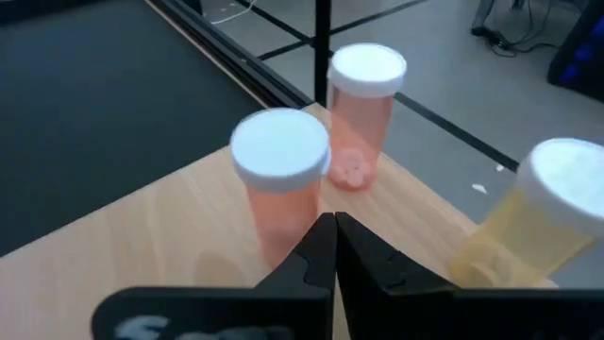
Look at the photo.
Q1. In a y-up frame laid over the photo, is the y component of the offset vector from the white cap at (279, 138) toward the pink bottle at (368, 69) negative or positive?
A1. positive

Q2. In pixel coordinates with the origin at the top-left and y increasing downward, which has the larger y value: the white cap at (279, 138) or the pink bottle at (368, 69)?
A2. the white cap

